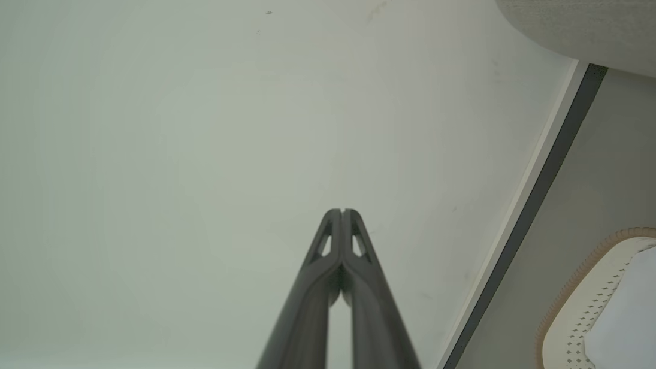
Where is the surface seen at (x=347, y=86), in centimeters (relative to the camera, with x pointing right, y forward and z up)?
(3.1, 52.1, 17.2)

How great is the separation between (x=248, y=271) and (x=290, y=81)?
463mm

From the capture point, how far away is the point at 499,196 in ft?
2.063

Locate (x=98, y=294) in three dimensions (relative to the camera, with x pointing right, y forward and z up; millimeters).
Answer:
(-598, 746, -285)

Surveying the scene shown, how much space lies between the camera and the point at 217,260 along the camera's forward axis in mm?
699

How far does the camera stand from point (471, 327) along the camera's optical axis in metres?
0.826

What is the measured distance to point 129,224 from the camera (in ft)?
2.123

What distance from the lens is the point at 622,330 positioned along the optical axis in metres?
0.361

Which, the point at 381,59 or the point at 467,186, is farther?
the point at 467,186

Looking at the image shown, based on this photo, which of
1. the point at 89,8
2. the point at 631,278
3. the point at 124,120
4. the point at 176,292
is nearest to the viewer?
the point at 631,278

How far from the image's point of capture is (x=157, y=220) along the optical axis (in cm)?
64.2

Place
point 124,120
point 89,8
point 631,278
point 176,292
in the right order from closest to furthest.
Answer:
point 631,278 < point 89,8 < point 124,120 < point 176,292

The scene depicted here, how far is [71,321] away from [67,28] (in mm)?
775

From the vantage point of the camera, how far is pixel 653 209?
1.325 feet

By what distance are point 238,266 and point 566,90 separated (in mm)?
786

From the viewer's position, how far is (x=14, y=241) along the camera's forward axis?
2.168ft

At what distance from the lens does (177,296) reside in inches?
29.67

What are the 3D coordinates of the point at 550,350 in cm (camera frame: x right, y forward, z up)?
(35.1, 42.0, -26.3)

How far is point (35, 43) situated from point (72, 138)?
163 millimetres

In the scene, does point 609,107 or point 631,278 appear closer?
point 631,278

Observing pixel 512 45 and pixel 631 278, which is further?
pixel 512 45

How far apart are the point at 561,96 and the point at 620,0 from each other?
0.421m

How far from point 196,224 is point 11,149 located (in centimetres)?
36.4
